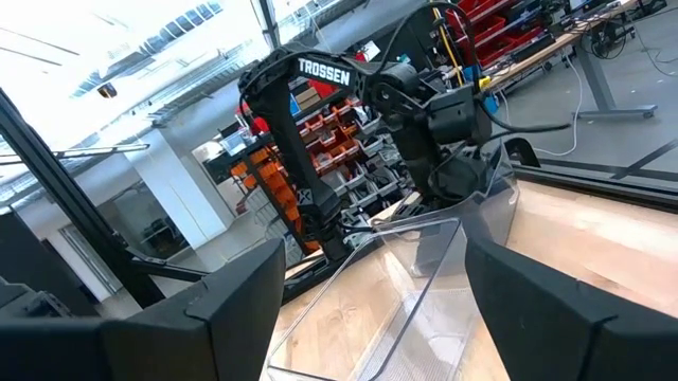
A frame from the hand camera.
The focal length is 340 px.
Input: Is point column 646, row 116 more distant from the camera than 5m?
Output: nope
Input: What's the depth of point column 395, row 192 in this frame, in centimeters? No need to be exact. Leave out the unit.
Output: 236
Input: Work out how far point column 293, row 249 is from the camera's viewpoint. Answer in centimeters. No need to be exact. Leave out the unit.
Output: 287
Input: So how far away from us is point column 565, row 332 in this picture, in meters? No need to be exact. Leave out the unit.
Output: 0.06
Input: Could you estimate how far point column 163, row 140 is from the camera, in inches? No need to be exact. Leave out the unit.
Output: 190
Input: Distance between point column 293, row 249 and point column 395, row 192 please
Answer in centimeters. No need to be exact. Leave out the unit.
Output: 104
